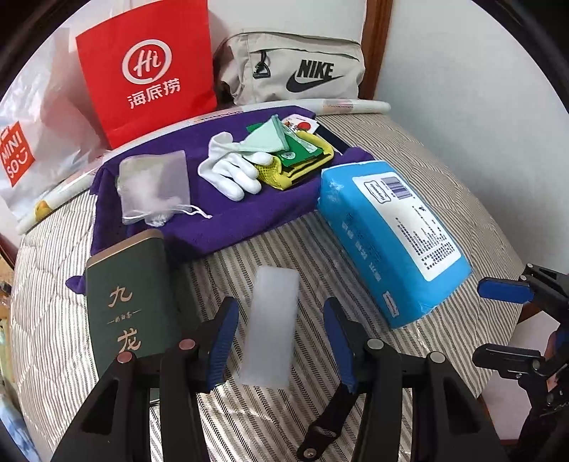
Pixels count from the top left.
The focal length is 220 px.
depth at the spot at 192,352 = 7.0 cm
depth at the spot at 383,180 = 19.2 cm
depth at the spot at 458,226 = 25.3 cm
